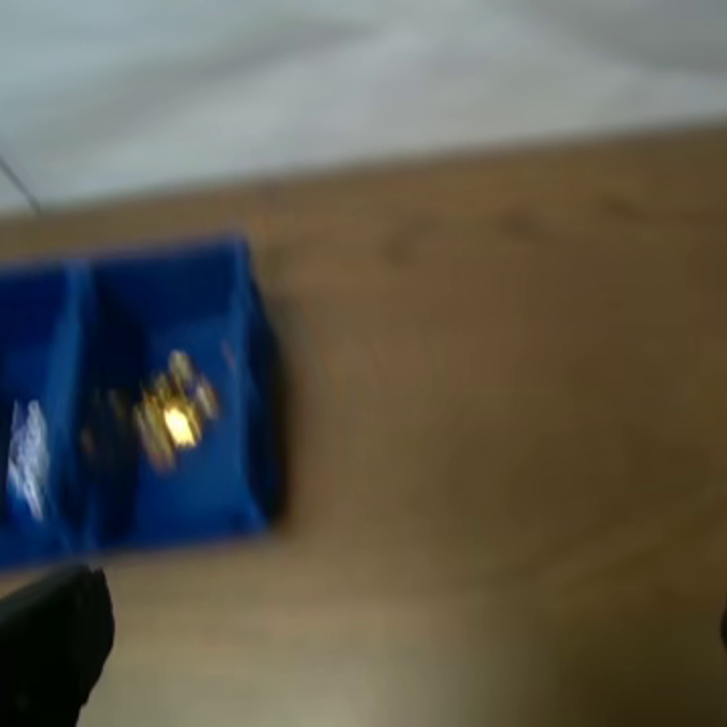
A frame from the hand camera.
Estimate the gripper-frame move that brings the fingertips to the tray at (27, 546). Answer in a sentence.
The TCP reaches the tray at (27, 546) after a tool-frame translation of 22.2 cm left, 18.2 cm down and 19.4 cm forward.
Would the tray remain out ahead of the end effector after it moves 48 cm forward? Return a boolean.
False
